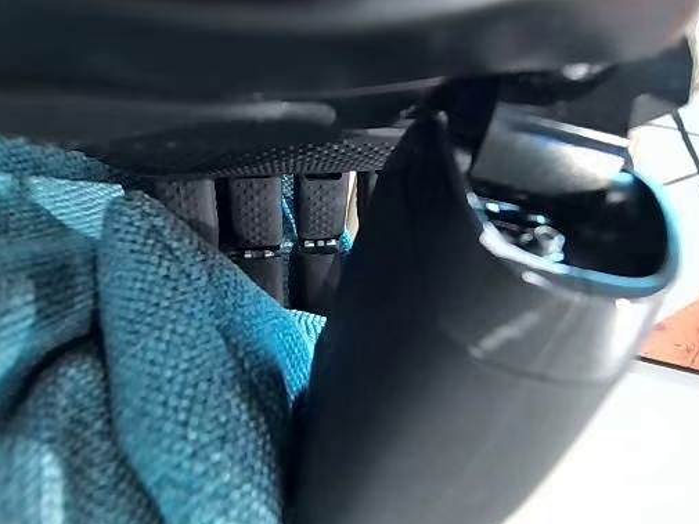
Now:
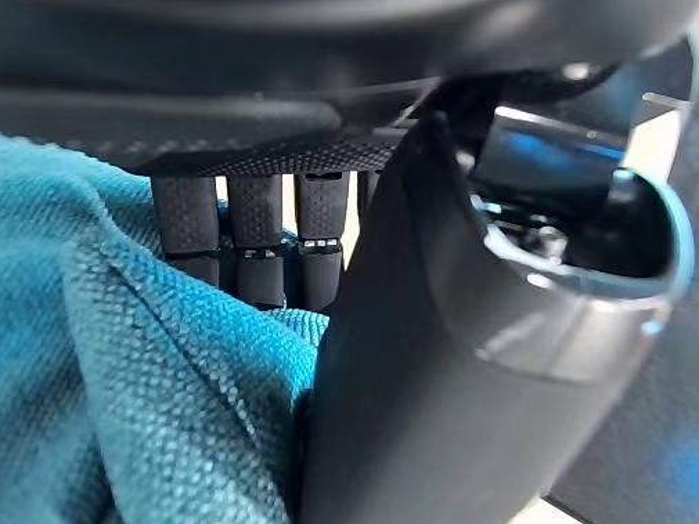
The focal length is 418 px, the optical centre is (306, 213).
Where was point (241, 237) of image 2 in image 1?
moved
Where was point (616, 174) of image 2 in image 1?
on the gripper
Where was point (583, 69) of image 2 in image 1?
on the gripper
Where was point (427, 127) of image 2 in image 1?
on the gripper
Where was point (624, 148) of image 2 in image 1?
on the gripper
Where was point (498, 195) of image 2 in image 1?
on the gripper
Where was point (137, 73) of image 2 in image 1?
on the gripper
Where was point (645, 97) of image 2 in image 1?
on the gripper
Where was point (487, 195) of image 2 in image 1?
on the gripper
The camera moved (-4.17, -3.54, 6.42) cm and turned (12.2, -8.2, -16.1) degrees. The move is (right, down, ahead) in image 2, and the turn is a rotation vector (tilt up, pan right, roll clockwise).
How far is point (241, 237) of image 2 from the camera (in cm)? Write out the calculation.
Match in image 1: it moved, so can't triangulate
Depth ≈ 12.3 cm
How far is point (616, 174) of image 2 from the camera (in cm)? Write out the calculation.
Match in image 1: it moves with the camera, so can't triangulate
Depth ≈ 6.5 cm
